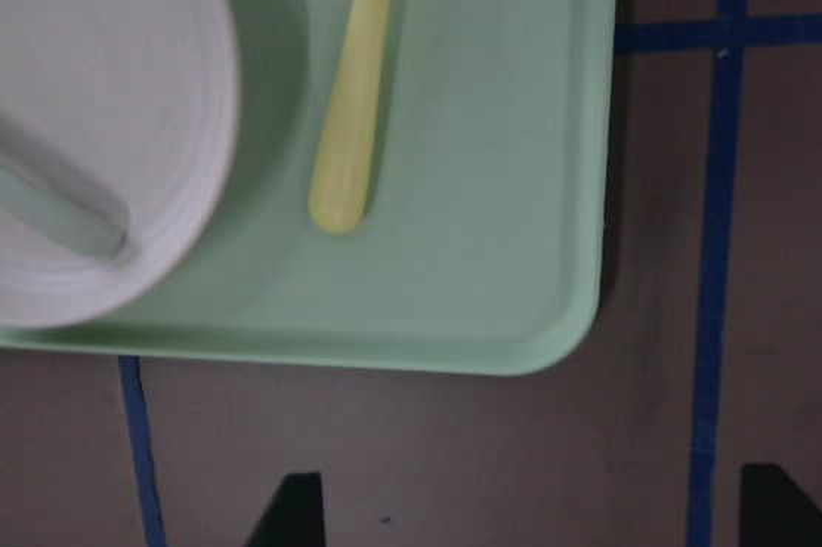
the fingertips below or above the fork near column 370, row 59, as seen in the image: Below
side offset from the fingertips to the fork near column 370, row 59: Left: 5.1cm
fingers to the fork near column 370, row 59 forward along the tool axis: 9.6cm
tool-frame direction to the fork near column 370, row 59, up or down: Up
